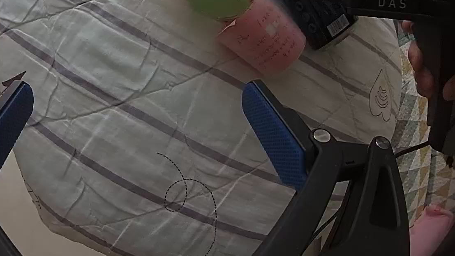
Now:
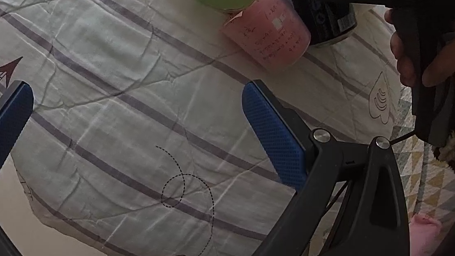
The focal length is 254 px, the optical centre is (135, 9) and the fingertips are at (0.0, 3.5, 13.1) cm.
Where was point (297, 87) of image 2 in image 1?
[295, 90]
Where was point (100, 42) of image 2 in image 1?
[100, 54]
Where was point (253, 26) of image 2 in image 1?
[247, 34]
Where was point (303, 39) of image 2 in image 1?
[298, 44]
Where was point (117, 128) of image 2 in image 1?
[119, 136]
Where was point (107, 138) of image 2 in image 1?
[110, 147]
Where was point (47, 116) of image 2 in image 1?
[51, 127]
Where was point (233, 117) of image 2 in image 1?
[231, 122]
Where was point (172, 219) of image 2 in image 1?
[175, 222]
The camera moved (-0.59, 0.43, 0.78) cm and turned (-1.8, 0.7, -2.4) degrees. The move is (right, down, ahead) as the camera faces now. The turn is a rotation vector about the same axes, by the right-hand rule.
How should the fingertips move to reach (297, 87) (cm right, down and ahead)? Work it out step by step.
In image 1: (295, 90)
Lens distortion: too large to triangulate
Depth by eye ≈ 21.0 cm
Right of the camera ≈ 16.4 cm
Down from the camera ≈ 7.9 cm
Offset = (right, down, depth) - fingertips = (16.4, 7.9, 21.0) - (0.0, 3.5, 13.1) = (16.4, 4.4, 7.9) cm
Is that point where the fingertips would close? no
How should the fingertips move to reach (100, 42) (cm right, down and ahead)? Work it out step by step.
In image 1: (100, 54)
Lens distortion: small
Corrected for the turn = (100, 54) rotated by (1.8, -0.7, 2.4) degrees = (95, 44)
Disparity in x = 95 - 100 = -5 px, too small to triangulate
Depth by eye ≈ 22.9 cm
Right of the camera = (x - centre x) × depth / focal length = (100 - 135) × 22.9 / 254 = -3.2 cm
Down from the camera = (y - centre y) × depth / focal length = (42 - 9) × 22.9 / 254 = 3.0 cm
Offset = (right, down, depth) - fingertips = (-3.2, 3.0, 22.9) - (0.0, 3.5, 13.1) = (-3.2, -0.5, 9.8) cm
Is that point where the fingertips would close? no
